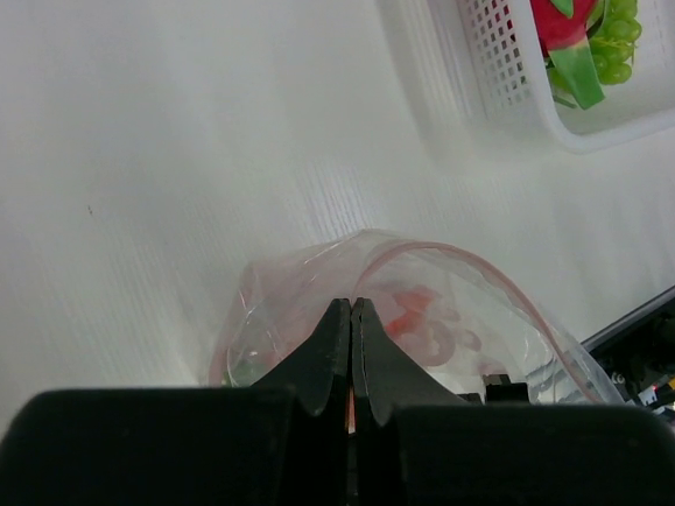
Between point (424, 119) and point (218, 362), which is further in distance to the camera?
point (424, 119)

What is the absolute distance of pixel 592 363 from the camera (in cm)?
46.9

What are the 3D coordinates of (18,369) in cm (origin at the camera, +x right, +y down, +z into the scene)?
(-20.6, 7.5, 29.6)

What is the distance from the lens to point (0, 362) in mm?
293

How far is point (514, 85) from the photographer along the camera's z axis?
350mm

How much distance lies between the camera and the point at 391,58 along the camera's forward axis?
38.0 centimetres

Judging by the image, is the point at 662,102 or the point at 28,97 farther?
the point at 662,102

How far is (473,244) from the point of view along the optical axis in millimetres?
417

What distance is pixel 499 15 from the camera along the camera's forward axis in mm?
341

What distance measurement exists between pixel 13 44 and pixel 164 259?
0.533 feet

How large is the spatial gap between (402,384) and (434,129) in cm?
35.0

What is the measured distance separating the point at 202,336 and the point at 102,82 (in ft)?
0.61

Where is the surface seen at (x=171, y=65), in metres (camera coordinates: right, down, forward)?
(-0.116, -0.132, 0.321)

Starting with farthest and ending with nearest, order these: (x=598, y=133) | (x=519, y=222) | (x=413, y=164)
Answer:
(x=519, y=222) > (x=413, y=164) > (x=598, y=133)

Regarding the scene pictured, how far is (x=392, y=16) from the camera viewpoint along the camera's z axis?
379 mm

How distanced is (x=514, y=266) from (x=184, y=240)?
0.986 ft

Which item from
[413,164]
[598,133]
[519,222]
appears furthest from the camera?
[519,222]

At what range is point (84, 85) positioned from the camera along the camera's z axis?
30.3 cm

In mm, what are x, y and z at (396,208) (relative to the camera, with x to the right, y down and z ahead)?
(51, -38, 387)

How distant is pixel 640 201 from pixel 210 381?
1.585ft

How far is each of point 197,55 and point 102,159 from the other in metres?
0.10

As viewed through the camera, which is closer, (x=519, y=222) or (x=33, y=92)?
(x=33, y=92)

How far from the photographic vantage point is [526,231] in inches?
17.25
